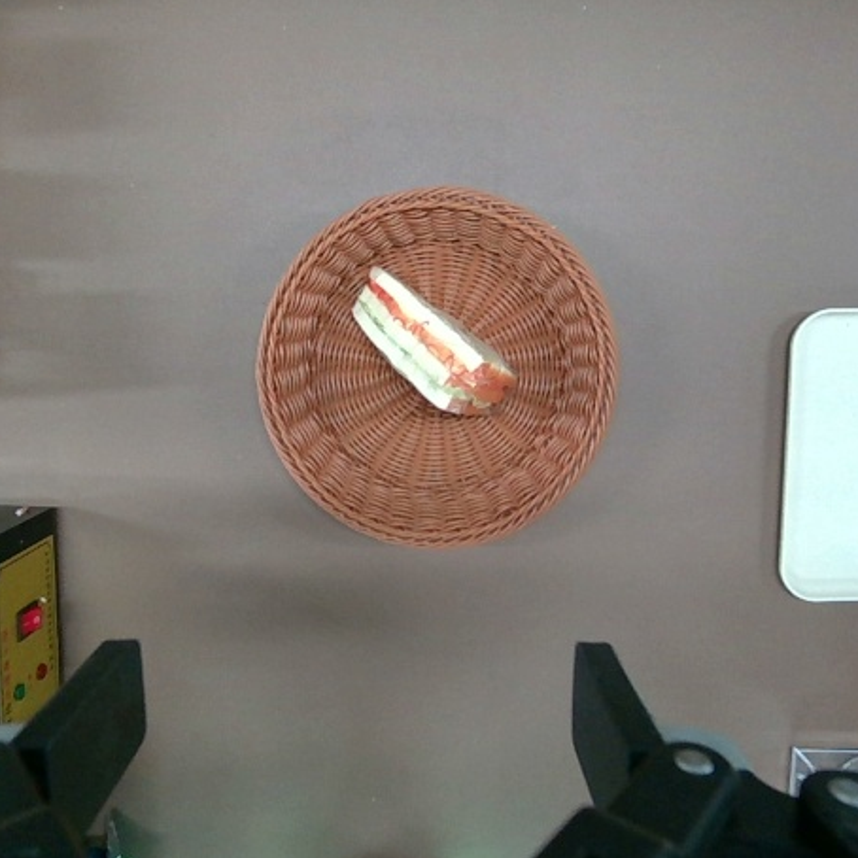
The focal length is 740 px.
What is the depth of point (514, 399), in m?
0.642
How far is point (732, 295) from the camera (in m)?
0.643
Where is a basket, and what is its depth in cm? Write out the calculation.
Pixel: (433, 503)
Edge pixels: (256, 367), (617, 367)
Span in pixels = 617 − 256 = 361 px
Real span ≈ 29.4 cm
Distance = focal length × real span ÷ span in pixels = 740 × 29.4 ÷ 361 = 60.3 cm
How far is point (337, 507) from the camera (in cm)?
61.6
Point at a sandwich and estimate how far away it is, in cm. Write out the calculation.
Pixel: (433, 341)
Edge pixels: (404, 377), (449, 318)
Span in pixels = √((449 − 404)² + (377 − 318)²) = 74 px
Real span ≈ 5.5 cm
Distance = focal length × real span ÷ span in pixels = 740 × 5.5 ÷ 74 = 55.0 cm
